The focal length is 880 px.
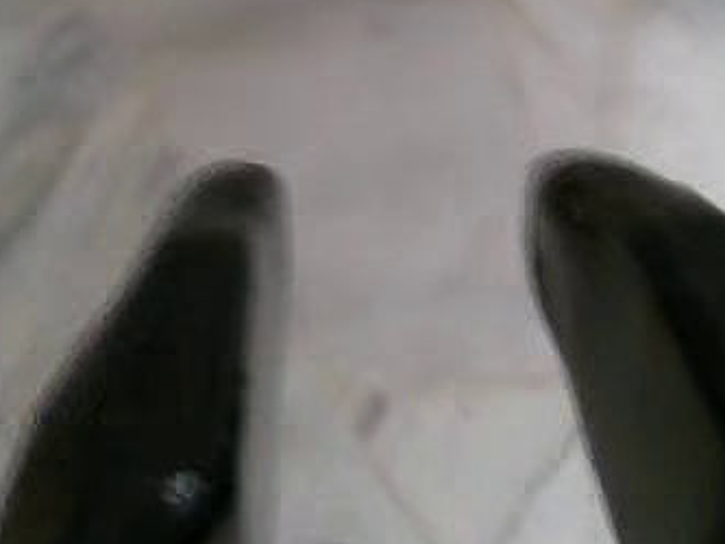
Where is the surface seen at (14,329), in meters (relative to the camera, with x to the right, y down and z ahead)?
(-0.299, 0.049, 0.741)

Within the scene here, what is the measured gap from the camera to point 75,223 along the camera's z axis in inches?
30.14

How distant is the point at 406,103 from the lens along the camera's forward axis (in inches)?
31.34

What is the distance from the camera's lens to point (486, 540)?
2.222 ft

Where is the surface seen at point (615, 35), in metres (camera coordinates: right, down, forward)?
(0.231, -0.219, 0.806)

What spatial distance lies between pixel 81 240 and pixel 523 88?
42.0cm

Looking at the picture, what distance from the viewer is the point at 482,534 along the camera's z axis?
0.68m

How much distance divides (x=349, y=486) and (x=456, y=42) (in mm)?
405

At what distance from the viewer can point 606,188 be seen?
0.275 feet

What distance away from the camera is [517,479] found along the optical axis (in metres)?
0.69

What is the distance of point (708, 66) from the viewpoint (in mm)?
806

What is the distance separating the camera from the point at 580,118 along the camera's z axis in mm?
793

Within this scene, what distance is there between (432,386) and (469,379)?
0.03 meters

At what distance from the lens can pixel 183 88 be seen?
2.605 ft

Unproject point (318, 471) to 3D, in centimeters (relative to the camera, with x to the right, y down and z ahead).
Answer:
(-3.6, 15.0, 68.9)

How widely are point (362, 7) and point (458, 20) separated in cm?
9.1
